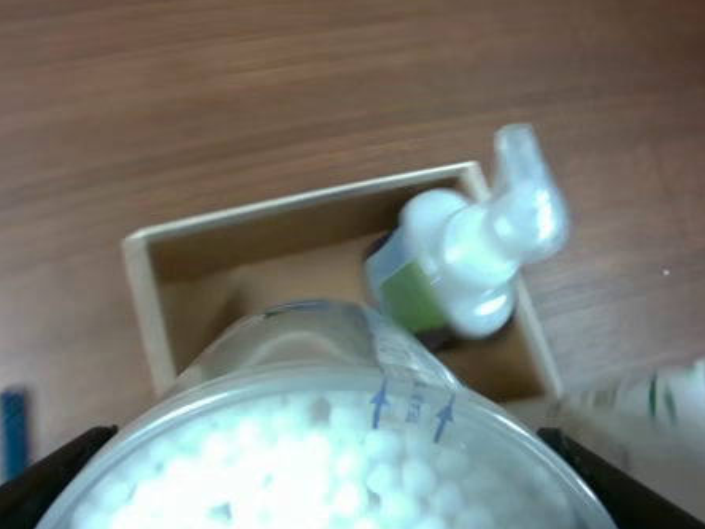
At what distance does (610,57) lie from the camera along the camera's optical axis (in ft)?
1.540

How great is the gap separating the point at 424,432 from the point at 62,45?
1.302ft

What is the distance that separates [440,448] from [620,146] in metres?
0.447

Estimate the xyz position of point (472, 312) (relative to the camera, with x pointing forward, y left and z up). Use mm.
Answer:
(260, -59, -24)

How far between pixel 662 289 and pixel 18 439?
46.5 cm

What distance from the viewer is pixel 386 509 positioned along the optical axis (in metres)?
0.071

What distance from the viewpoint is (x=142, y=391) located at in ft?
1.011

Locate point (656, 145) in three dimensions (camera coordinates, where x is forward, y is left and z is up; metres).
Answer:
(0.454, -0.262, 0.103)

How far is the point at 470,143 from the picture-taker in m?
0.411

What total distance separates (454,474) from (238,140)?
0.331 m

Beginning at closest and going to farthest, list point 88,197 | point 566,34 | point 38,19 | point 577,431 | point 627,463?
1. point 627,463
2. point 577,431
3. point 88,197
4. point 38,19
5. point 566,34

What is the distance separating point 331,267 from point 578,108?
10.30 inches

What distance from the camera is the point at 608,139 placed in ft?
1.457

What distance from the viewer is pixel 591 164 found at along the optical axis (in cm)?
43.2

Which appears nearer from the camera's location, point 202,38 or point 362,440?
point 362,440

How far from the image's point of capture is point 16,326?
0.301 metres

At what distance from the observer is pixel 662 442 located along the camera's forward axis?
6.33 inches

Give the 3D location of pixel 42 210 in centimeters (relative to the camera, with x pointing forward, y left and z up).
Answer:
(32.2, 20.0, 3.5)

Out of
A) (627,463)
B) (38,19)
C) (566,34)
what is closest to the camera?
(627,463)

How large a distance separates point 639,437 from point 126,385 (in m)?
0.270

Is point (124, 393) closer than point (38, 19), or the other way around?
point (124, 393)

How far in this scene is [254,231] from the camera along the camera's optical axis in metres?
0.275
